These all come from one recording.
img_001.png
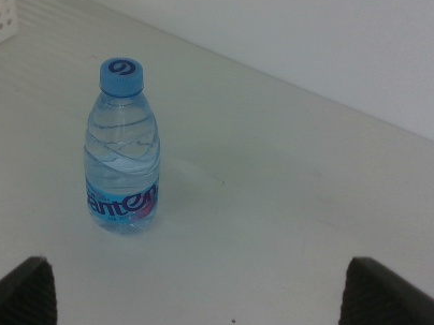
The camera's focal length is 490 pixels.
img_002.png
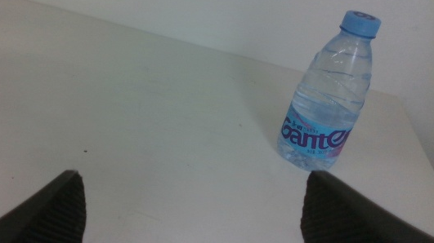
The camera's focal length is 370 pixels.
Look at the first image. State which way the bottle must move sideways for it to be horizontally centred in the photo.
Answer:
right
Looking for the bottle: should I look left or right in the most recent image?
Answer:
right
